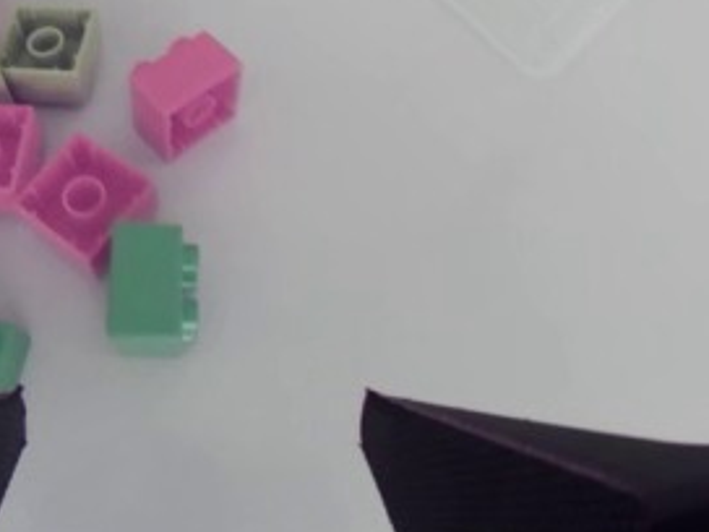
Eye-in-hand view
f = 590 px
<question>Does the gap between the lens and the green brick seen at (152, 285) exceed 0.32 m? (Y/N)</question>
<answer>N</answer>
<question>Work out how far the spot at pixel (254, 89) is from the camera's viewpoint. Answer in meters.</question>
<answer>0.209 m</answer>
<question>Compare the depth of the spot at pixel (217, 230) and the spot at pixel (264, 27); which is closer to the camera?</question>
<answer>the spot at pixel (217, 230)</answer>
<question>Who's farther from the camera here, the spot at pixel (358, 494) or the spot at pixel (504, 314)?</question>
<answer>the spot at pixel (504, 314)</answer>
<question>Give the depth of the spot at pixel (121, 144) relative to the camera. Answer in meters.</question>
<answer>0.189 m</answer>
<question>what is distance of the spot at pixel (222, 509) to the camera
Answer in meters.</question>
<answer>0.161 m</answer>
